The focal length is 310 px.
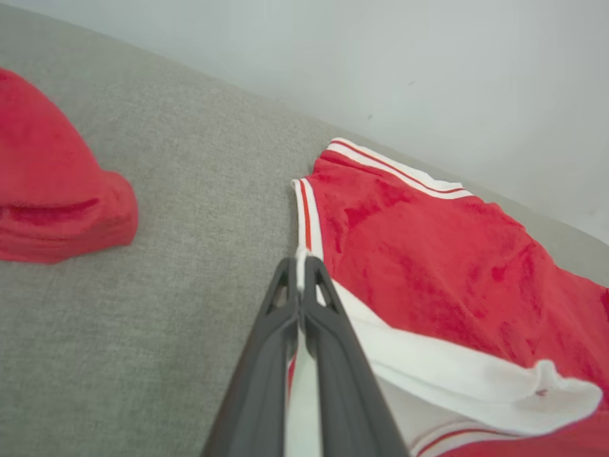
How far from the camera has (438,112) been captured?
61.2 centimetres

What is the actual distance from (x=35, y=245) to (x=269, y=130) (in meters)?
0.192

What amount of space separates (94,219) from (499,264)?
0.285m

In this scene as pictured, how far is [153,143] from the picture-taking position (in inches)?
7.90

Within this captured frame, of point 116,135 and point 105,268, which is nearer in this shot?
point 105,268

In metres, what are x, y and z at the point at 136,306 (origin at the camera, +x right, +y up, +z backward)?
(-0.078, -0.036, -0.142)

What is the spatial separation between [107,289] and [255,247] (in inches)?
3.11

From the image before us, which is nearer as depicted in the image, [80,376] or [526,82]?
[80,376]

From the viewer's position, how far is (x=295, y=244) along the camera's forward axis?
201 millimetres

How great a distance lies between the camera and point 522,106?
1.989 ft

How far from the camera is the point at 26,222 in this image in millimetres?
119

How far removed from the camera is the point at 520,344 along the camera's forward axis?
0.224 metres

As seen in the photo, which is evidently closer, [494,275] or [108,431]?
[108,431]

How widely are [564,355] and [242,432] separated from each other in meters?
0.303

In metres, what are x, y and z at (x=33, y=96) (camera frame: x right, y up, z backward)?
(-0.116, 0.057, -0.124)

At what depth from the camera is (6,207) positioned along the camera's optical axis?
11.7cm

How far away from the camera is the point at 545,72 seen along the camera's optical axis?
21.64 inches

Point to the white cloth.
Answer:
(457, 381)
